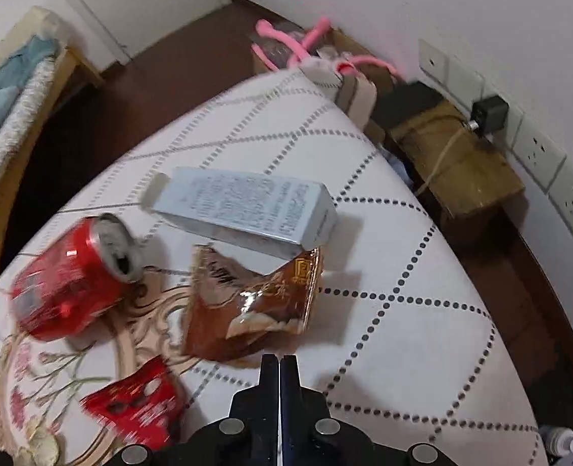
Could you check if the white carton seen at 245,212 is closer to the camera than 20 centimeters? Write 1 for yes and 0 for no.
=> 1
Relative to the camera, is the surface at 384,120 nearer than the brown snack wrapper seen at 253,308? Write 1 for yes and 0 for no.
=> 0
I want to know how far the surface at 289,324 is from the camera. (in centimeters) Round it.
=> 13 centimeters
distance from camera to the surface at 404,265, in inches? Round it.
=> 6 inches
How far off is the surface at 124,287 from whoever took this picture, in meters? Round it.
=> 0.18 meters
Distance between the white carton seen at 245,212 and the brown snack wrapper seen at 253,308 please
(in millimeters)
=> 48 millimeters
